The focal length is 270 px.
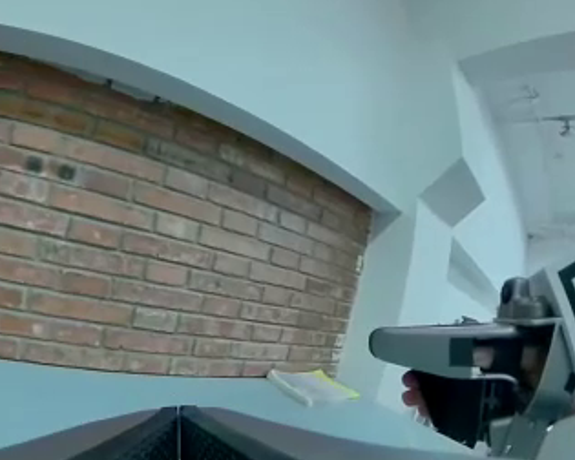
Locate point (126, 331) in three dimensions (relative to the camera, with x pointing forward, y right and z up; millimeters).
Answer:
(528, -356, -233)

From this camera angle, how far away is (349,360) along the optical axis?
1046 millimetres

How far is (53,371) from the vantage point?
1.260ft

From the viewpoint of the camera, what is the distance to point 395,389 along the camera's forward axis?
1.018 m

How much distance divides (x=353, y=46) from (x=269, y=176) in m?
0.575

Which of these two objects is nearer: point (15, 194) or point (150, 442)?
point (150, 442)

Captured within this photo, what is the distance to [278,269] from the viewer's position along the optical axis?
0.850 meters

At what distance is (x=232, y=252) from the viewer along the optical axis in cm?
73.8

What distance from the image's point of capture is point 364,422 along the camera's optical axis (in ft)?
2.212

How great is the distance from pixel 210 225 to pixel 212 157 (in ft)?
0.583

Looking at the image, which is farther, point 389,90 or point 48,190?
point 389,90

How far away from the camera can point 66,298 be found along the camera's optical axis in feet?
1.434

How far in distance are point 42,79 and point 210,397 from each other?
2.755 feet

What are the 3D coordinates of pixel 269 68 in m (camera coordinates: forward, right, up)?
(0.673, -0.022, 0.401)

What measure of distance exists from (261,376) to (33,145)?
2.933 feet

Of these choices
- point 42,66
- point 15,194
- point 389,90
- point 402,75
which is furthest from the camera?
point 402,75

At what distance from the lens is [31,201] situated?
0.398 meters

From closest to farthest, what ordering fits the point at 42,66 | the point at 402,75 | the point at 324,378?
the point at 42,66, the point at 324,378, the point at 402,75

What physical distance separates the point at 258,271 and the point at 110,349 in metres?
0.457

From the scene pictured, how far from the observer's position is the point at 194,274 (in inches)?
25.86

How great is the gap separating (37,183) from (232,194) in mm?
483

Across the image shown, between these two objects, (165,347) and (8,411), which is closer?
(8,411)

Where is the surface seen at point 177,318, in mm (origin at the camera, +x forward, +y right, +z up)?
(621, -260, -220)
